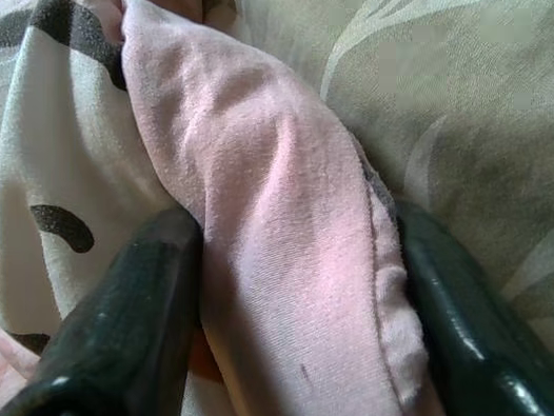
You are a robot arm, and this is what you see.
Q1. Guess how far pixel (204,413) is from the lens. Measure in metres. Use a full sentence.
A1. Measured from the camera, pixel (204,413) is 0.091 m away.

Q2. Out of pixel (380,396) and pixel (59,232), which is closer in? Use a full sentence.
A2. Between pixel (380,396) and pixel (59,232), the lens is nearest to pixel (380,396).

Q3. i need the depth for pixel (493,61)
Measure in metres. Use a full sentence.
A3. Pixel (493,61) is at a depth of 0.097 m.

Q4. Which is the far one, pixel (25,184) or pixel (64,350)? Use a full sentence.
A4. Between pixel (25,184) and pixel (64,350), the object deeper in the scene is pixel (25,184).

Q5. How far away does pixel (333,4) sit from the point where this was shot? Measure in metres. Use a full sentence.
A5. The scene depth at pixel (333,4) is 0.128 m.

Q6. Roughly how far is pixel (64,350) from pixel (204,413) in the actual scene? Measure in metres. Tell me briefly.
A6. Straight-line distance, pixel (64,350) to pixel (204,413): 0.043 m.

